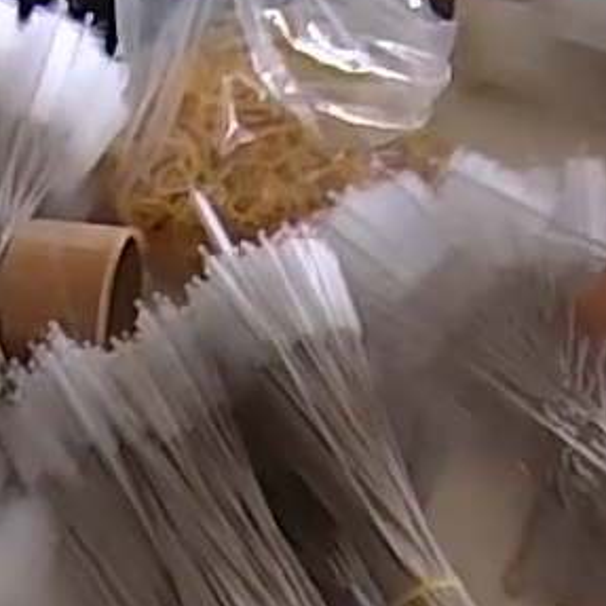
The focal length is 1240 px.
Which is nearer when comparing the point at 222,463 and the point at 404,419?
the point at 222,463

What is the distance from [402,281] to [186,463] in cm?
12.7

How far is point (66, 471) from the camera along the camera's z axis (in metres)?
0.493

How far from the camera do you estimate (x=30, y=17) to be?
1.911ft

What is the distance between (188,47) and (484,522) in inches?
9.54

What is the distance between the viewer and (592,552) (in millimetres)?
510

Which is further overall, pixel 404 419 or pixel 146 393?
pixel 404 419

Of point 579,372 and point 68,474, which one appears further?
point 579,372

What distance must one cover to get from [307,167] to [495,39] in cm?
18.9

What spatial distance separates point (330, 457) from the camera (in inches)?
18.92

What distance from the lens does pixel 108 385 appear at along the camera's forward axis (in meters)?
0.495

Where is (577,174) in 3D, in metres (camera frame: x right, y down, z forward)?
(0.124, -0.058, 0.568)

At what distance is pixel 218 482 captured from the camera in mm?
479

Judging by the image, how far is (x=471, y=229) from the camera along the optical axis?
56.4 centimetres

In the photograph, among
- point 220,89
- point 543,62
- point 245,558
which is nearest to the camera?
point 245,558

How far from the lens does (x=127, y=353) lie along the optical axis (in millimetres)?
507

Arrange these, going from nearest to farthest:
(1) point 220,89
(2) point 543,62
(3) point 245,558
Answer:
(3) point 245,558 < (1) point 220,89 < (2) point 543,62

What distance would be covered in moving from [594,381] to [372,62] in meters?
0.174

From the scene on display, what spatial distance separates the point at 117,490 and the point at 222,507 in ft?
0.142

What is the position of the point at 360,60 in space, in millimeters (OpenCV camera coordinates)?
(26, -110, 567)

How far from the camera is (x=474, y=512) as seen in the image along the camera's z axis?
1.756ft

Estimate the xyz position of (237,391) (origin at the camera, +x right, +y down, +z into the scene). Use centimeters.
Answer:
(-2.7, 3.7, 50.9)

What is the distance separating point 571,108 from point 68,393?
1.223 ft
